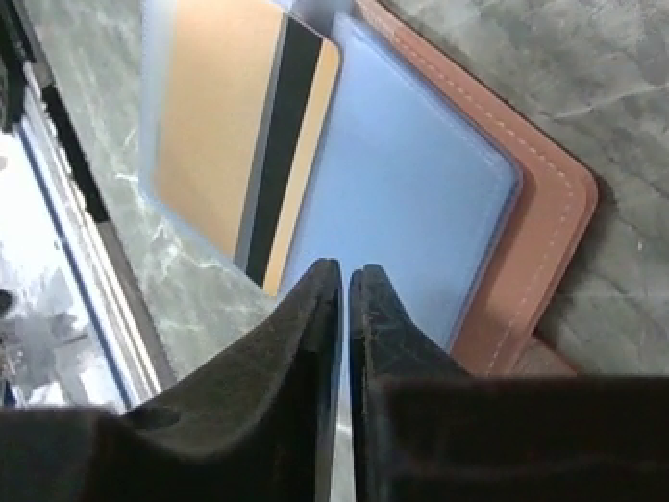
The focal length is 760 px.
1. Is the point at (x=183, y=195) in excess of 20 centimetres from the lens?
Yes
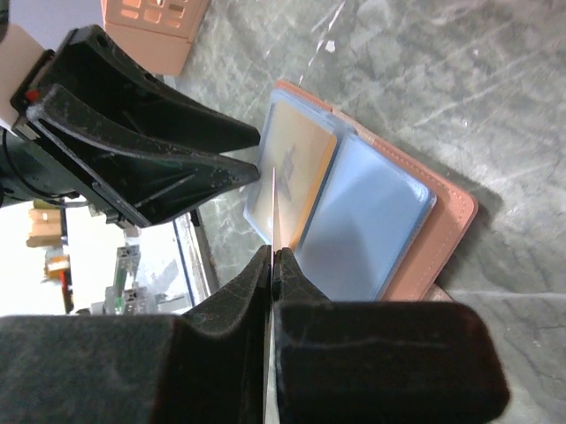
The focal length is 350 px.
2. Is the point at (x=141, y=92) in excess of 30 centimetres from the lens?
No
